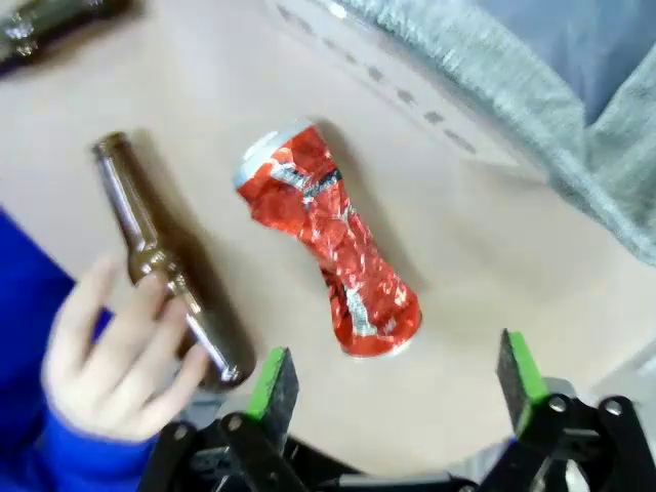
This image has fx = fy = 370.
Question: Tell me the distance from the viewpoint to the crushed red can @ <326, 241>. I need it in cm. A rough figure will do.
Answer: about 17 centimeters

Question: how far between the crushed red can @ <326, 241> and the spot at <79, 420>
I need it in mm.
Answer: about 206 millimeters

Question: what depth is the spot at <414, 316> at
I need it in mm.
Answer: about 195 millimeters

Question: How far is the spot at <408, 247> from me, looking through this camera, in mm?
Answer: about 214 millimeters

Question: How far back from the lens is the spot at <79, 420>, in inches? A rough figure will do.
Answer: about 8 inches

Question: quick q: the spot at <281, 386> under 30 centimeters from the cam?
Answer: yes

